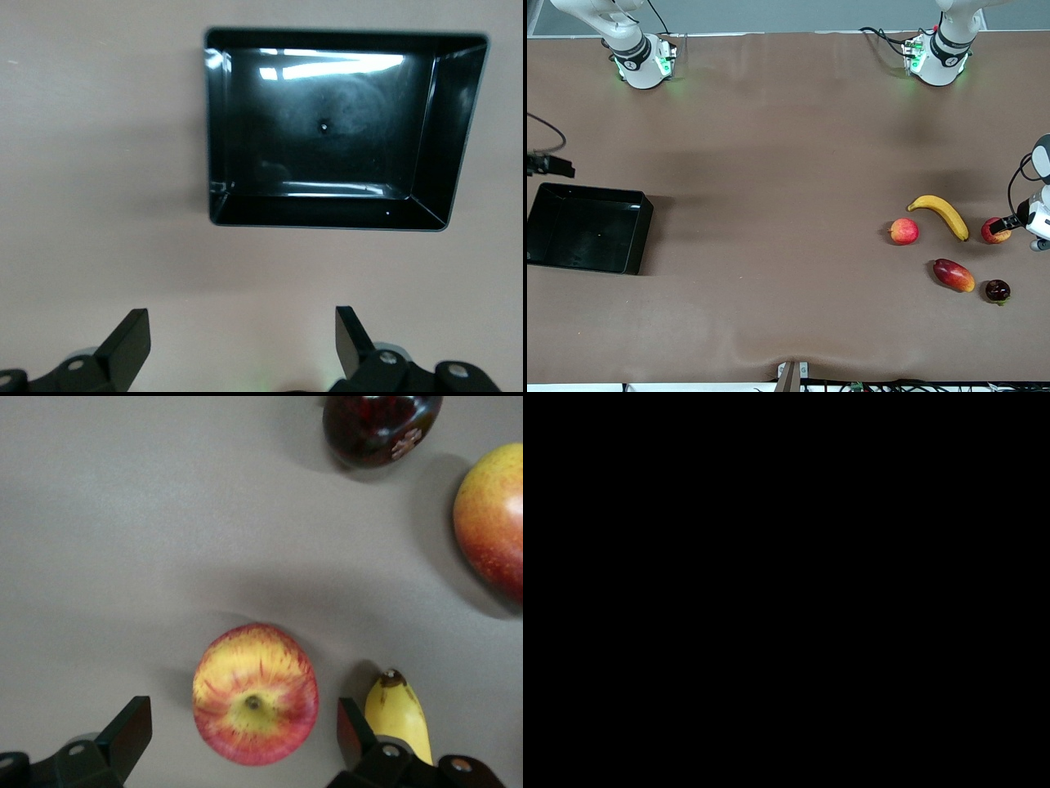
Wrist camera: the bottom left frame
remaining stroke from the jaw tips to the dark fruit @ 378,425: 0.8 centimeters
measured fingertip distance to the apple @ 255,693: 1.3 centimeters
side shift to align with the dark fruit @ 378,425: right: 6.8 centimeters
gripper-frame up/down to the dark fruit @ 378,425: up: 14.8 centimeters
